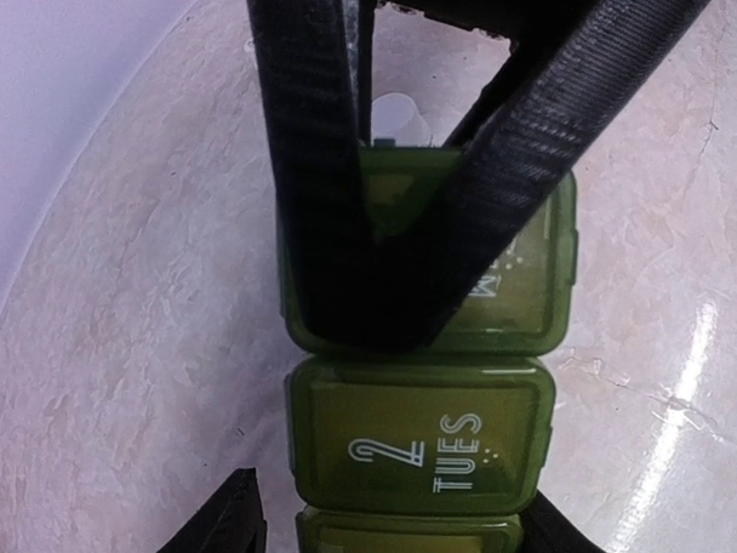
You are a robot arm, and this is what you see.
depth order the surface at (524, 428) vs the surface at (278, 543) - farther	the surface at (278, 543)
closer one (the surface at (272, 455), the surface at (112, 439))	the surface at (272, 455)
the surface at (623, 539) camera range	15.7 cm
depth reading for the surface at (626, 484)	16.7 cm
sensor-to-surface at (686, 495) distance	15.3 cm
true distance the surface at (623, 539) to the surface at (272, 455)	19.8 cm
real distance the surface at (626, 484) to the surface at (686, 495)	3.6 cm
